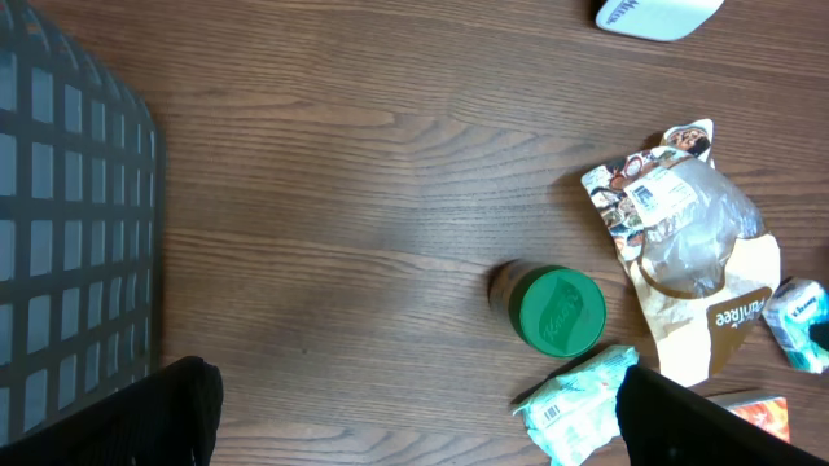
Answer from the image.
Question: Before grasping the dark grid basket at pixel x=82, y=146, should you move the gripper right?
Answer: no

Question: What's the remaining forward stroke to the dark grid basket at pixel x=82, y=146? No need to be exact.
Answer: approx. 15 cm

